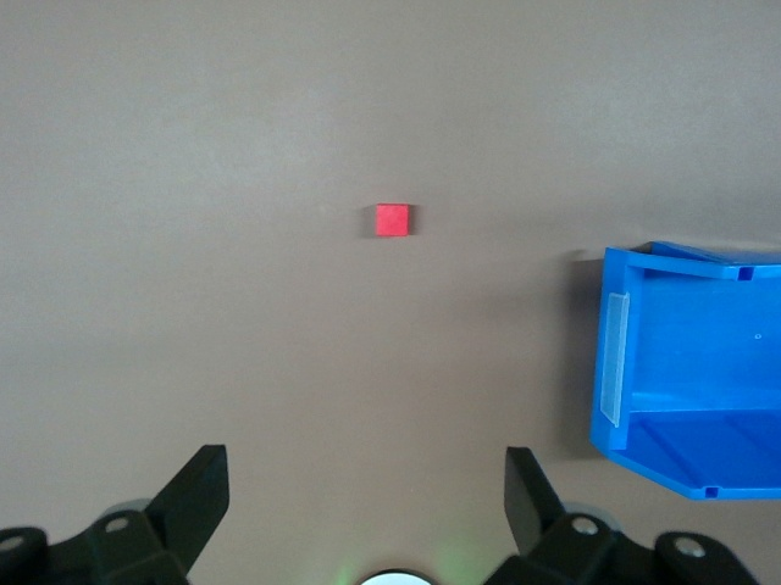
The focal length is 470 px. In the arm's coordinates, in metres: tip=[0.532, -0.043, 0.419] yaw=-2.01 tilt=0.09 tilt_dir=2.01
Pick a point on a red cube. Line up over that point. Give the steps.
Red cube: at (393, 219)
Going straight down, the gripper lands at: (404, 295)
Offset right in the picture ≈ -0.010 m
Offset up in the picture ≈ 0.090 m
Picture right, in the arm's axes = (cos(yaw), sin(yaw)) = (cos(-2.01), sin(-2.01)) = (-0.425, -0.905)
Picture up, in the arm's axes = (-sin(yaw), cos(yaw)) = (0.905, -0.425)
Move = offset right · picture right + offset up · picture up = -0.010 · (-0.425, -0.905) + 0.090 · (0.905, -0.425) = (0.086, -0.029) m
New position = tip + move = (0.532, -0.043) + (0.086, -0.029) = (0.618, -0.072) m
Length of the move = √(0.086² + (-0.029)²) = 0.091 m
Lined up to begin with (within 0.02 m)? 0.091 ≥ 0.02, so no
